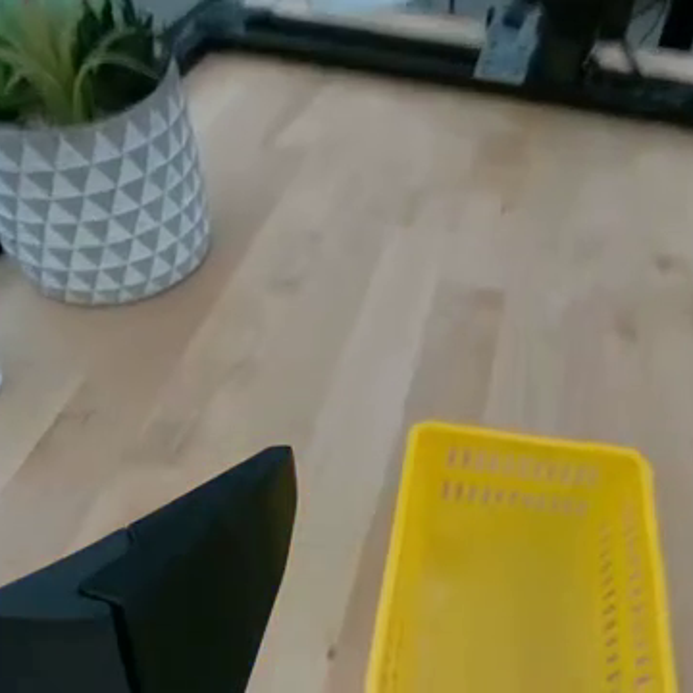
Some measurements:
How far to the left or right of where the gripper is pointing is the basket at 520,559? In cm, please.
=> 3.1 centimetres to the right
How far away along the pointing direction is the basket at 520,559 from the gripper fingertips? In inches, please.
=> ~6.5 inches
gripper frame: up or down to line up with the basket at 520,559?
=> down
